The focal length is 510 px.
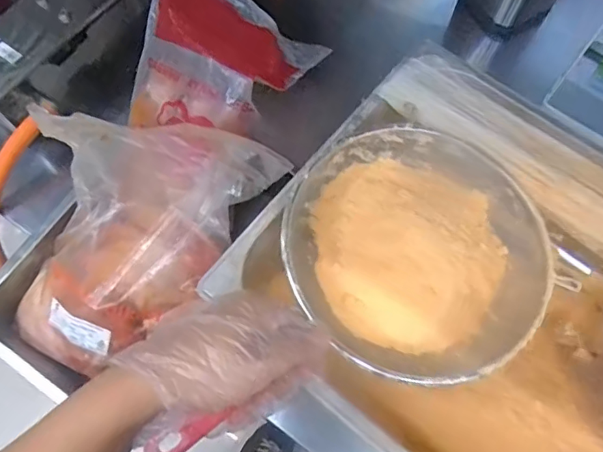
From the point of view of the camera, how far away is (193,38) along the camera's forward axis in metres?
0.485

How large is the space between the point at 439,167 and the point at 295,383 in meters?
0.252

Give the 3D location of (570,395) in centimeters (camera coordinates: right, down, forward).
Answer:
(25.9, 16.2, 49.2)

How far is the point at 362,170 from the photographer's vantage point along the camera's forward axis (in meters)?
0.472

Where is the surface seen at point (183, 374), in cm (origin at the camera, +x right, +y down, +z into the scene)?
(-7.6, 9.6, 33.0)

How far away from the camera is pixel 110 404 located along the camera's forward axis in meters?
0.315

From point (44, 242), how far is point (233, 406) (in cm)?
29.6

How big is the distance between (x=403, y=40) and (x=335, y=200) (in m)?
0.509

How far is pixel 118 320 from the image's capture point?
457 mm

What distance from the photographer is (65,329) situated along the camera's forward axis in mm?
475

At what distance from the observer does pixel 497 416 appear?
0.514 m

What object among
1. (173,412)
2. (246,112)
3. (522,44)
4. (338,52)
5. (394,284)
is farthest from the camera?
(338,52)

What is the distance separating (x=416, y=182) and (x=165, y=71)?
25.9cm

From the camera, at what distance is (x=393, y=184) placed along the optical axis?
0.456 meters

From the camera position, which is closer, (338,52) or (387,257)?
(387,257)

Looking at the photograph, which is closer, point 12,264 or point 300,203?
point 300,203

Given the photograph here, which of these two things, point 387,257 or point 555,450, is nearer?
point 387,257

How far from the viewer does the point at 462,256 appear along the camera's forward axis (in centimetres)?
43.3

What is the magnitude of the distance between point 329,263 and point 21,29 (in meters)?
0.474

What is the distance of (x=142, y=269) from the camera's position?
0.461 meters

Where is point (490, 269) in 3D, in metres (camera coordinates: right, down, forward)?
(0.163, 0.038, 0.445)

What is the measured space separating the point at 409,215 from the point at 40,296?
1.168 ft

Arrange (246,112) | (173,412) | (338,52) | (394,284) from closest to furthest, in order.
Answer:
(173,412) < (394,284) < (246,112) < (338,52)
